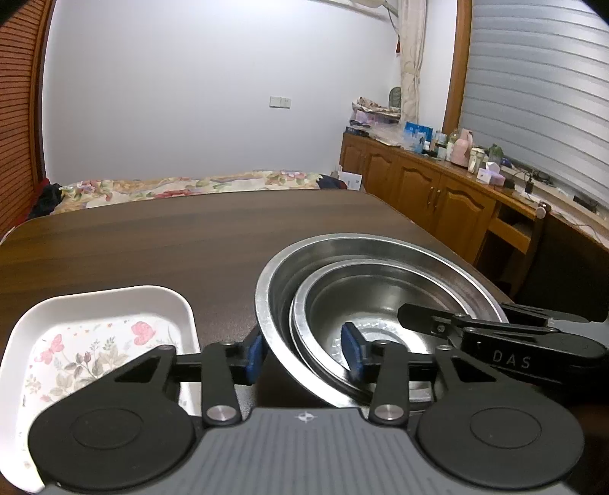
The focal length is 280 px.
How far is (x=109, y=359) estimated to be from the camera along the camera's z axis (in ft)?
0.486

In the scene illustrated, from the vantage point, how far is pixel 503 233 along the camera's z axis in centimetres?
106.4

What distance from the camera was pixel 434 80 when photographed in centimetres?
166.6

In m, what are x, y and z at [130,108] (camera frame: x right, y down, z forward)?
(-1.271, -1.110, 1.489)

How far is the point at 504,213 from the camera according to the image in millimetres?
1076

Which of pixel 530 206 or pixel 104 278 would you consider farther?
pixel 530 206

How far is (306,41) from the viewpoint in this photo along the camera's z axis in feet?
5.566

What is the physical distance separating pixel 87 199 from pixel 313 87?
179.7cm

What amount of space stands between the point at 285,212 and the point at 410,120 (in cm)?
199.1

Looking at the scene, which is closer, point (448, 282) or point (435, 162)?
point (448, 282)

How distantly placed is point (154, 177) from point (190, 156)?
32.0 cm

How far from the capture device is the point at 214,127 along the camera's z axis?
1843 millimetres

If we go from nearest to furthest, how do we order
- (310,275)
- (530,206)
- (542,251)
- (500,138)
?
(310,275) → (542,251) → (530,206) → (500,138)

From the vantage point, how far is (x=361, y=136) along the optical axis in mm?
2044

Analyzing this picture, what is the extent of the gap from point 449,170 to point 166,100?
1.889 metres

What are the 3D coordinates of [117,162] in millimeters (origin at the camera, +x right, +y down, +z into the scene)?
(-1423, -765, 1650)

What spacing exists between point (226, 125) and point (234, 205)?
1.815 meters

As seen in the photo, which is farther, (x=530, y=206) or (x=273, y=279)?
(x=530, y=206)

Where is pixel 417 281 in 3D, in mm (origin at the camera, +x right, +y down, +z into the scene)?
(87, 13, 219)

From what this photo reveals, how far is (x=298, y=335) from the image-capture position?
149 mm

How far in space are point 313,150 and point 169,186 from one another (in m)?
1.369

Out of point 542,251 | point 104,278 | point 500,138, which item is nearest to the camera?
point 104,278

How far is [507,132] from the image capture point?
1.306 m
